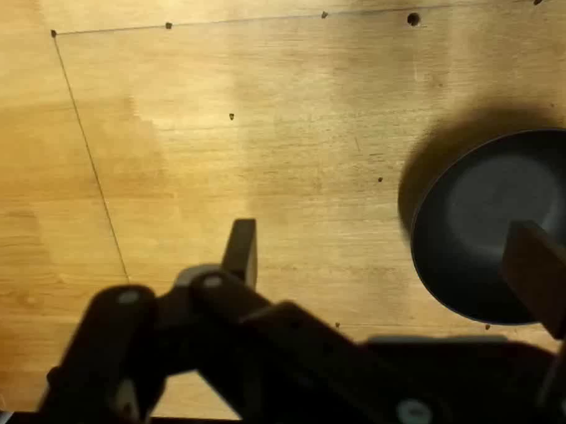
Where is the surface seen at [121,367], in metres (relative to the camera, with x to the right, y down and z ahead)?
(-0.030, 0.029, 0.085)

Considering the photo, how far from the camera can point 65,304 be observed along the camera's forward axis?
0.515m

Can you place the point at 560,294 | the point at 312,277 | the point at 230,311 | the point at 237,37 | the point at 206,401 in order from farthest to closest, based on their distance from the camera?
the point at 206,401 > the point at 312,277 > the point at 237,37 > the point at 560,294 > the point at 230,311

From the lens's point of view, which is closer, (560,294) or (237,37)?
(560,294)

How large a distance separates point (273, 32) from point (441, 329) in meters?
0.321

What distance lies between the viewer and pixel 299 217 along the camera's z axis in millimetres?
429

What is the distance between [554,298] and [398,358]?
7.1 cm

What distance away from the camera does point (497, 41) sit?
348mm

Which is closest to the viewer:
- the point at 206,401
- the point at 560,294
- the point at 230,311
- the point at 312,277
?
the point at 230,311

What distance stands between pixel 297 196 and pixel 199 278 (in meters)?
0.311

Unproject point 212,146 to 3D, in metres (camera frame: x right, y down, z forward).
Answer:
(-0.064, -0.060, 0.417)

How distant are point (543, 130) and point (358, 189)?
153mm

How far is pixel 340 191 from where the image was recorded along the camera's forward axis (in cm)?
41.3

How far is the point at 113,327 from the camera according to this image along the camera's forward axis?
0.313ft

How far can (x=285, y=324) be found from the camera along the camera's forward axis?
0.091 metres

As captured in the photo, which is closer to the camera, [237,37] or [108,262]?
[237,37]

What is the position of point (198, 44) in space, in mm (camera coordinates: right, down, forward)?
(-70, -140, 385)

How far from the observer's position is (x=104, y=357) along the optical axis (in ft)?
0.286

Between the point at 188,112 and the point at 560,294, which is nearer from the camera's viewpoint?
the point at 560,294

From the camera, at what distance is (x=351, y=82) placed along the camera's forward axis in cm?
37.6

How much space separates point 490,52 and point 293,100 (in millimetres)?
160

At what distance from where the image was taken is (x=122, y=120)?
42.2 centimetres

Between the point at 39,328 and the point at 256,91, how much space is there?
1.239 feet
